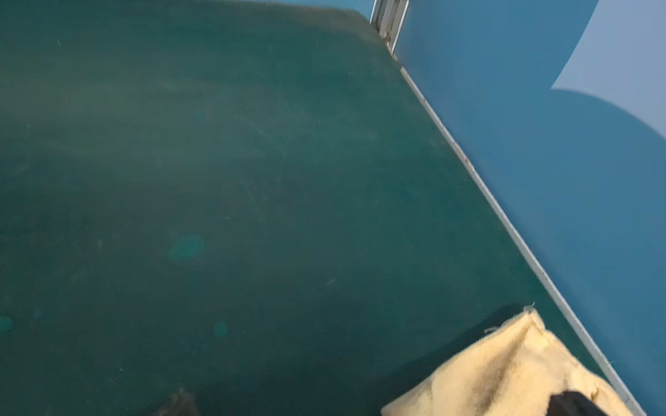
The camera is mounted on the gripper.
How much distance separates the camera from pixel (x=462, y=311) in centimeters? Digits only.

24.9

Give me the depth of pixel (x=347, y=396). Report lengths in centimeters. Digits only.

20.1

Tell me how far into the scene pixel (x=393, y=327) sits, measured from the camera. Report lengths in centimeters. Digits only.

23.2

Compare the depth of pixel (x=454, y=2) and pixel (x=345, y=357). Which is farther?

pixel (x=454, y=2)

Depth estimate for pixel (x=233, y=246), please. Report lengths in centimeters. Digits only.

24.5

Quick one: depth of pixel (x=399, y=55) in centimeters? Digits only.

50.5

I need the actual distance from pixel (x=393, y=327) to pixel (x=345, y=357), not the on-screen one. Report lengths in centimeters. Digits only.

3.7

